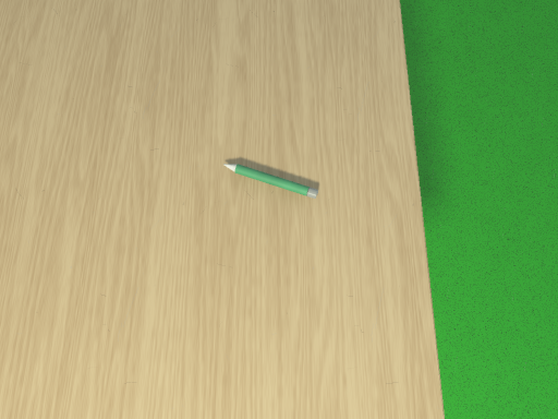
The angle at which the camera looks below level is 68 deg.
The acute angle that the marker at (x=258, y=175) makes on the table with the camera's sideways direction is 19 deg.
